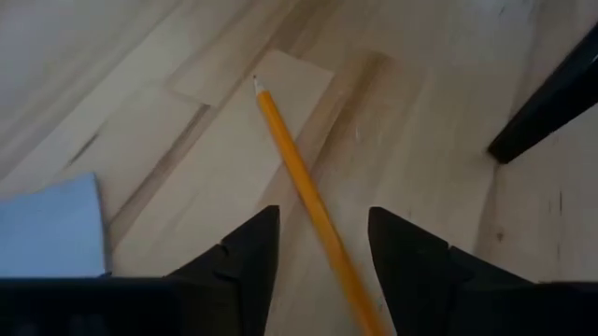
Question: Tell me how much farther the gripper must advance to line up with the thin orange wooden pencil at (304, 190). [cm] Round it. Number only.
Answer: 3

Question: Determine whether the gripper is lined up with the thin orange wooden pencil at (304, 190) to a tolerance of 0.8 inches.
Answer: Yep.

